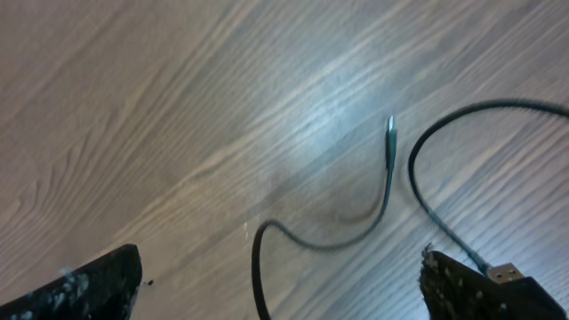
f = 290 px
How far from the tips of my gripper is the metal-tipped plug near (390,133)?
roughly 22.3 centimetres

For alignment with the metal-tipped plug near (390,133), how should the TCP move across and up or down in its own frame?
10.4 centimetres right, 2.9 centimetres down

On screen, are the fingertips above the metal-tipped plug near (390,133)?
no

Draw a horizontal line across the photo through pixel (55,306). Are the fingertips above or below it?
above

